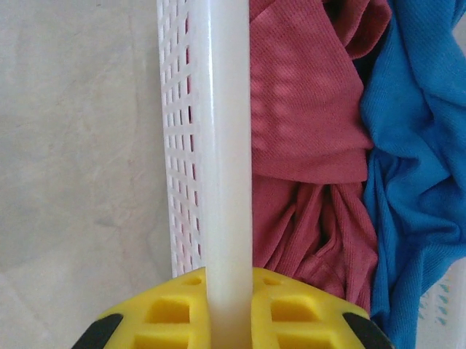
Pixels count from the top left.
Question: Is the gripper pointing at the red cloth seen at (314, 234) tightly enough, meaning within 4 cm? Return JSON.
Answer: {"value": false}

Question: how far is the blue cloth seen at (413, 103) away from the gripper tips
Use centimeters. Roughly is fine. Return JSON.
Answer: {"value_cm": 18}

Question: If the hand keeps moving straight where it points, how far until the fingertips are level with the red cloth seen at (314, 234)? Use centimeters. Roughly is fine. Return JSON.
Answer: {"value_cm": 10}

